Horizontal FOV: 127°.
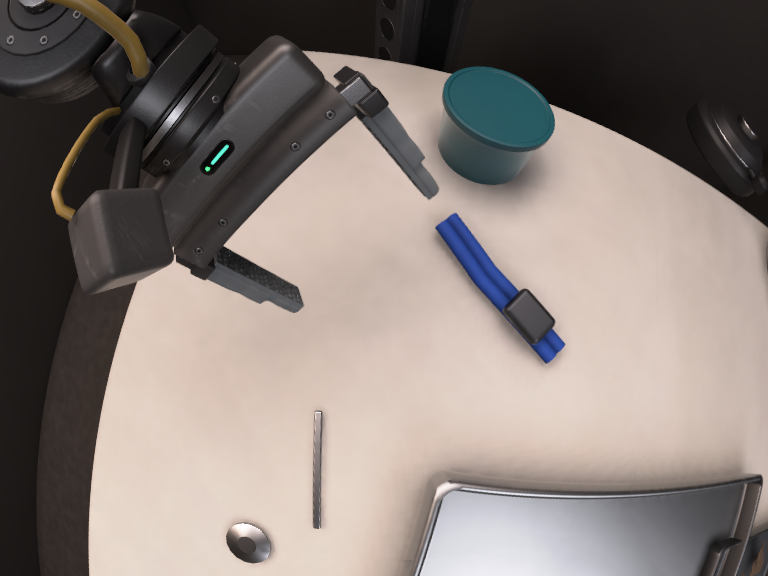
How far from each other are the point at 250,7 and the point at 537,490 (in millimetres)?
1907

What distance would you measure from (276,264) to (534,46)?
1456mm

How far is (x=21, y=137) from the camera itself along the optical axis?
0.62 meters

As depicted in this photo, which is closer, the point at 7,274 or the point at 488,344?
the point at 488,344

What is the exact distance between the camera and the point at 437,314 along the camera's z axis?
33.9 cm

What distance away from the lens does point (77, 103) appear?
0.81m

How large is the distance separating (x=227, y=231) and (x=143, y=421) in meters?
0.28

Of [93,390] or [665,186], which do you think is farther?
[93,390]

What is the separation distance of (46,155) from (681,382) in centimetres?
177.4

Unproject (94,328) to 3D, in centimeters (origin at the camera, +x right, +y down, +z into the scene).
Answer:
(-114.1, 16.0, 102.8)

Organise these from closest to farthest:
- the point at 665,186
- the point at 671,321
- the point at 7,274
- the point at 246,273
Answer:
the point at 246,273 < the point at 671,321 < the point at 665,186 < the point at 7,274

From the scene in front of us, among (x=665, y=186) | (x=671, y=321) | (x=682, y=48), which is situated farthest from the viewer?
(x=682, y=48)

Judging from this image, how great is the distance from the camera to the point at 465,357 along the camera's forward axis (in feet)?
1.07

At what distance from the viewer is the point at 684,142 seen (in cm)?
120.6

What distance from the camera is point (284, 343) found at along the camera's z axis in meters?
0.32

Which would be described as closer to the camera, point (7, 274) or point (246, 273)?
point (246, 273)

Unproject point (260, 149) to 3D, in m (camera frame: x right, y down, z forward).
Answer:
(-0.054, -0.060, 0.136)

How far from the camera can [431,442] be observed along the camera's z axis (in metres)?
0.30

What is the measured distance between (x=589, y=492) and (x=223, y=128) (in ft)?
1.27

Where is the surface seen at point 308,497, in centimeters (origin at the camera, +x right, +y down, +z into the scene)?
(-7.1, 19.8, 28.2)

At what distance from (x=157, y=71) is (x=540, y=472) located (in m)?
0.41

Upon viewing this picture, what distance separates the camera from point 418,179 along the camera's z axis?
0.650 feet

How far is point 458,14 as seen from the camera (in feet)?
2.12
